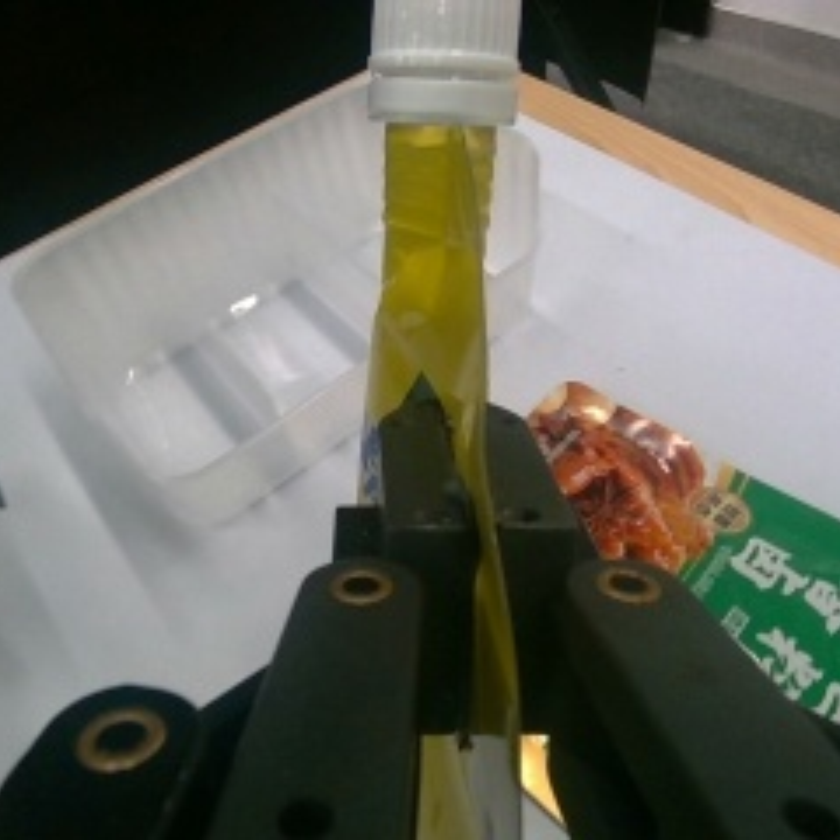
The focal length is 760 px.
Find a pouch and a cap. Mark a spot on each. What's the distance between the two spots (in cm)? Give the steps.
Pouch: at (435, 285), depth ≈ 11.2 cm
Cap: at (439, 54), depth ≈ 9.7 cm
Offset in the image plane ≈ 2.7 cm
Depth offset = 11.2 - 9.7 = 1.5 cm
Total distance = sqrt(offset in the image plane^2 + depth offset^2) = sqrt(2.7^2 + 1.5^2) = 3.1 cm
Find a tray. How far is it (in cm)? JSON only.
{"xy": [239, 351], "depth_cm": 43.3}
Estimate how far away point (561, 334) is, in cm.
39.9
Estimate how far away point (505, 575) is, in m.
0.077
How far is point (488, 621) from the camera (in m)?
0.078
